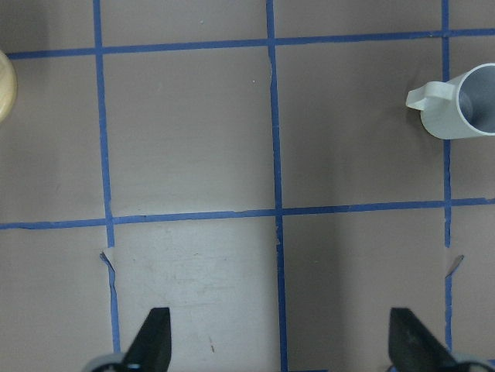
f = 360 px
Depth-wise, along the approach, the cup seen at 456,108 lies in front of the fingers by 26.6 cm.
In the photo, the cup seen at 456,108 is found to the right of the gripper.
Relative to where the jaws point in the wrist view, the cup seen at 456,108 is 11.9 cm up.
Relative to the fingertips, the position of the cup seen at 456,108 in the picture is higher.
